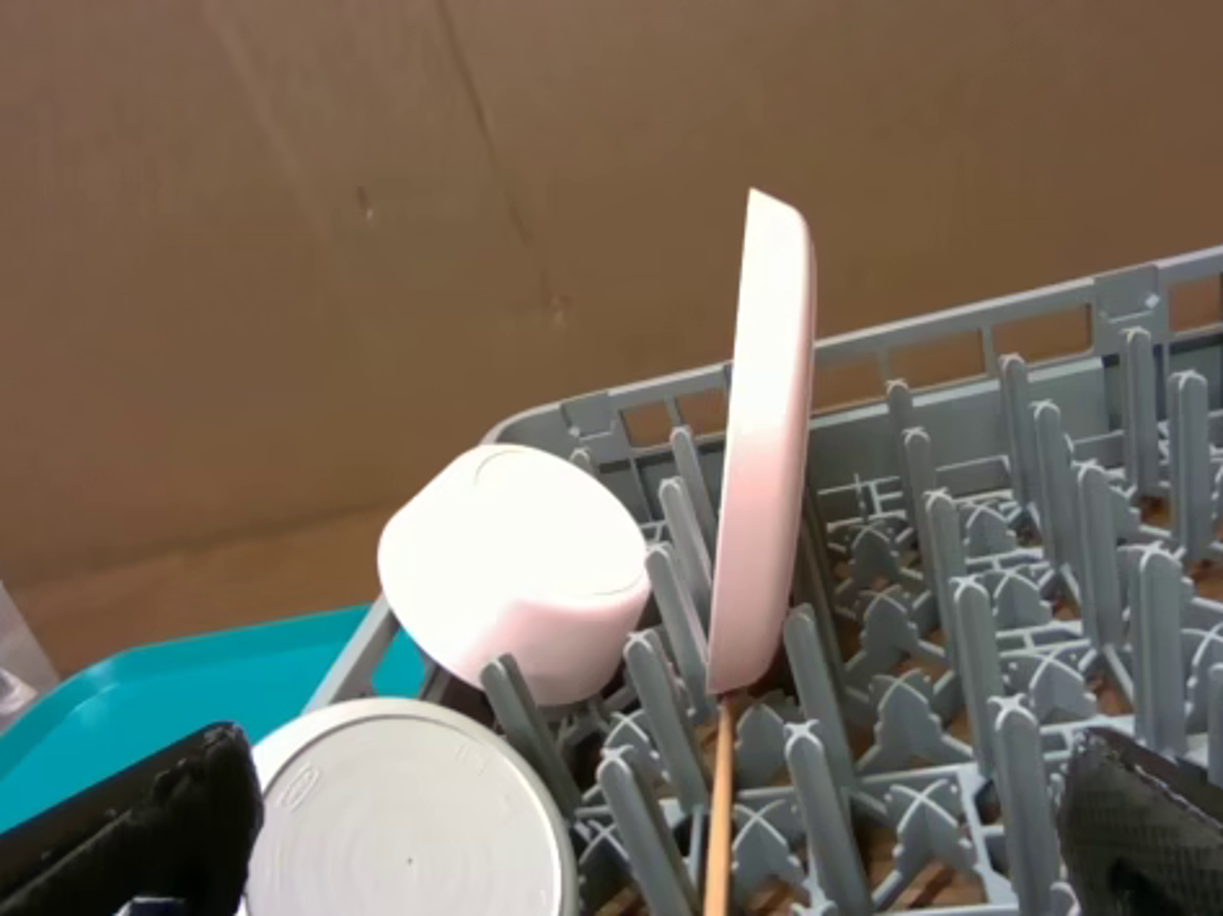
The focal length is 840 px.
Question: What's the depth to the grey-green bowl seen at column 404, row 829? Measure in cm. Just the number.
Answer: 21.8

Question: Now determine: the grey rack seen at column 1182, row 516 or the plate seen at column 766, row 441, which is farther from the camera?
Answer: grey rack

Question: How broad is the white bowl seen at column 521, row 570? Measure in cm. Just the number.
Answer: 11.2

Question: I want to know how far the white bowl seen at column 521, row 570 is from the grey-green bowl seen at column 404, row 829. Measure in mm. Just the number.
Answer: 126

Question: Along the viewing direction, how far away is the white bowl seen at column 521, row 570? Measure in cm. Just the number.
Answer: 33.1

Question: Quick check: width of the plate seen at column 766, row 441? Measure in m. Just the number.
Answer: 0.022

